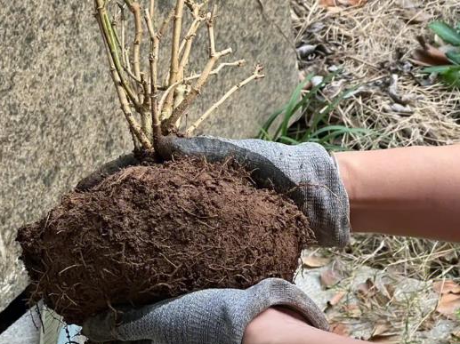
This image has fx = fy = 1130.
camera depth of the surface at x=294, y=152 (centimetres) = 102.3
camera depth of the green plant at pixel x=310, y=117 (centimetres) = 171.5
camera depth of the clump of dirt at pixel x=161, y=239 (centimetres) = 92.9
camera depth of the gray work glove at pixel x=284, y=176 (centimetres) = 100.1
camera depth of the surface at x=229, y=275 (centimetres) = 93.8
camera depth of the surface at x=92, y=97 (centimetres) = 126.7
